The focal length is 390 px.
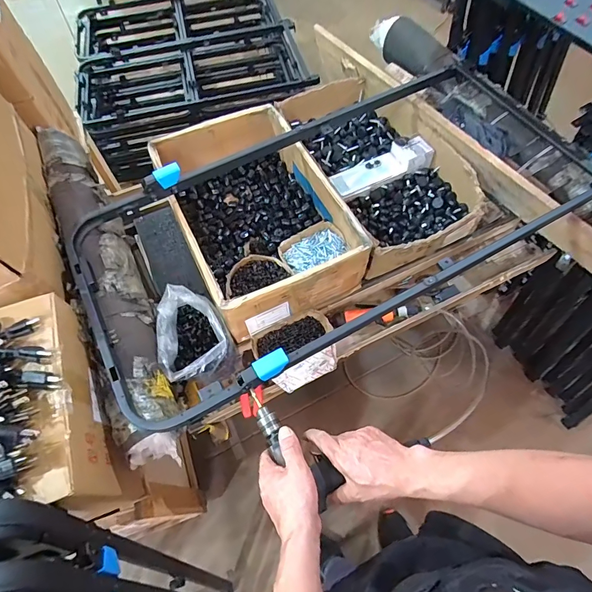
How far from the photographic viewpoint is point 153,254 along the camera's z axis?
3.407 ft

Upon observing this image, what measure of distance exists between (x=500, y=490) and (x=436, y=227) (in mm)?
700

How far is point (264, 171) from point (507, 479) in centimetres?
92.8

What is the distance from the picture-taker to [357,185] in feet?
3.323

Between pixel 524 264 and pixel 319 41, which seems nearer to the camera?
pixel 524 264

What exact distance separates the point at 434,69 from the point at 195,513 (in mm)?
1483

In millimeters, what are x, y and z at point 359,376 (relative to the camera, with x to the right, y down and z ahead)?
(270, 342, 1644)

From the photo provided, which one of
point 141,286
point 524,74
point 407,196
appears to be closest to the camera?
point 141,286

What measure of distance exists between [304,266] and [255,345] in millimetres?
214

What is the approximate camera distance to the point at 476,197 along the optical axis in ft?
3.063

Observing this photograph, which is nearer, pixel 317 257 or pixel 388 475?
pixel 388 475

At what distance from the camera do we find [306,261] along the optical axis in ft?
2.986

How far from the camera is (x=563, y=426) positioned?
55.86 inches

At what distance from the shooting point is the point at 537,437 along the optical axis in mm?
1361

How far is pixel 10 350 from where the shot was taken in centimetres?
60.5

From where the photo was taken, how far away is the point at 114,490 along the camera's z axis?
0.632 m

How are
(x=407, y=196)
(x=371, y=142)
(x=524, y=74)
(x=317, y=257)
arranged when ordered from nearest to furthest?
1. (x=317, y=257)
2. (x=407, y=196)
3. (x=371, y=142)
4. (x=524, y=74)

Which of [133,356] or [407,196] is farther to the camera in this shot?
[407,196]

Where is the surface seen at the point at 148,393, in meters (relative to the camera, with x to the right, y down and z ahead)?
(-0.255, 0.168, 0.665)

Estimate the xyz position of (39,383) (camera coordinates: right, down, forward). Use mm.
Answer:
(-385, 131, 578)

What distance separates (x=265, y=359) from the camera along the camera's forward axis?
0.613 metres

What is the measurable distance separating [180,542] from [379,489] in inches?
42.40

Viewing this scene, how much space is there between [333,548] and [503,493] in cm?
104.8
